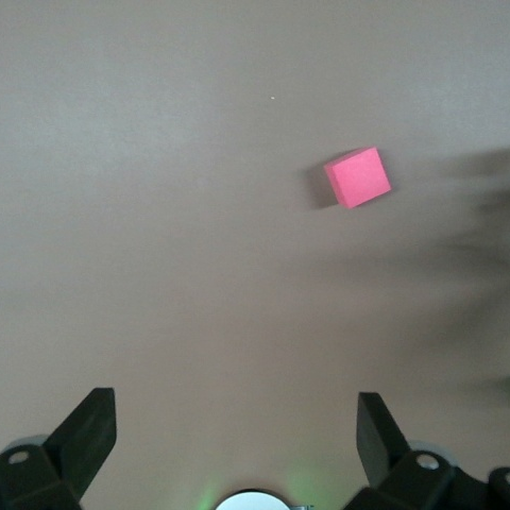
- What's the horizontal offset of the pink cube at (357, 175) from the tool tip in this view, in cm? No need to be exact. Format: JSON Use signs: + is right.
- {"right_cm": 13}
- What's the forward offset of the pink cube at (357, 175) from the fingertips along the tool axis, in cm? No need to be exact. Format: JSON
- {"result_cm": 37}
